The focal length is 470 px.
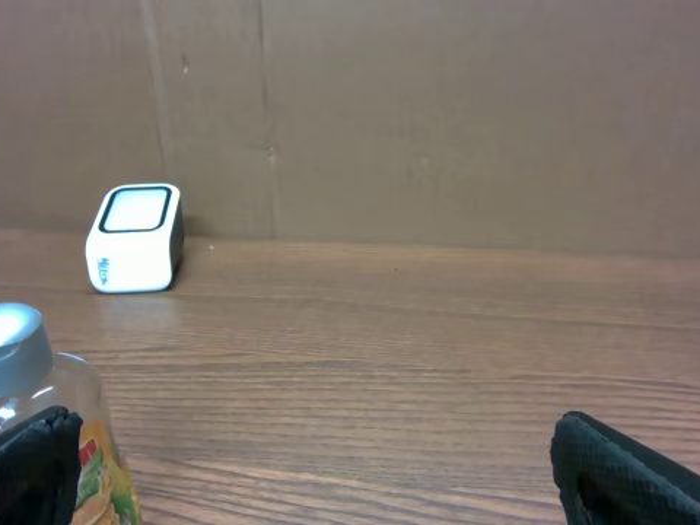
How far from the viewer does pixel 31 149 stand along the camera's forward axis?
2.093ft

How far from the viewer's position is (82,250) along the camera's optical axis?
61.8cm

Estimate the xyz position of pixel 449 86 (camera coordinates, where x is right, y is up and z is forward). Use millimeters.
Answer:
(115, 203, 550)

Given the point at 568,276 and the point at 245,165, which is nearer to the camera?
the point at 568,276

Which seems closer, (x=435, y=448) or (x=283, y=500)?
(x=283, y=500)

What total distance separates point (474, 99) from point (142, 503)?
1.673 feet

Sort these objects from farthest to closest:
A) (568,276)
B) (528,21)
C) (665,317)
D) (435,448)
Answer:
(568,276) → (528,21) → (665,317) → (435,448)

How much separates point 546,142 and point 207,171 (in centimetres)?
42.4

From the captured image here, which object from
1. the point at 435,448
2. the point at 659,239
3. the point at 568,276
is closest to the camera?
the point at 435,448

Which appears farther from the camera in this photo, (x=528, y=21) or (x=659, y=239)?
(x=659, y=239)

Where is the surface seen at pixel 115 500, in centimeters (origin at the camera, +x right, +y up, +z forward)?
(-11.4, -11.6, 22.4)

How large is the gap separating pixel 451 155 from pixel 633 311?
10.24 inches

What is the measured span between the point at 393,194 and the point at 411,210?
0.03m

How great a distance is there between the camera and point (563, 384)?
1.271 ft

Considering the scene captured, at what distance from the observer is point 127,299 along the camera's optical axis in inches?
19.67

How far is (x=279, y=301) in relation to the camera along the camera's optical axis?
1.648 ft

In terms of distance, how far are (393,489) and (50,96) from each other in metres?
0.64

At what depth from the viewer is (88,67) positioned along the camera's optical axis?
58.1 centimetres

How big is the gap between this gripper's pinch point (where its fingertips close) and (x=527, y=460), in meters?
0.27

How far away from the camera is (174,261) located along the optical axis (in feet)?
1.73

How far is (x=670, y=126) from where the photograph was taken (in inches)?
21.43

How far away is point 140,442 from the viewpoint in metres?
0.32

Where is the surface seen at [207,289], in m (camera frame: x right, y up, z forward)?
(-0.159, -0.030, 0.521)

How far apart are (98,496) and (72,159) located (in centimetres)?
56.6

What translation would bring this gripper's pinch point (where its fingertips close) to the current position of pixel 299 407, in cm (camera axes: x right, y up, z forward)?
(-3.4, -7.6, 26.5)

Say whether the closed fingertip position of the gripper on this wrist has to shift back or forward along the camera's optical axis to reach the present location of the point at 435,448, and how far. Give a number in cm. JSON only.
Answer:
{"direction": "forward", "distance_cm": 23.1}

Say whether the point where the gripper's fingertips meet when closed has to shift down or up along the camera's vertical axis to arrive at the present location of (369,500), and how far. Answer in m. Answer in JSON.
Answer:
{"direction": "down", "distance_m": 0.111}
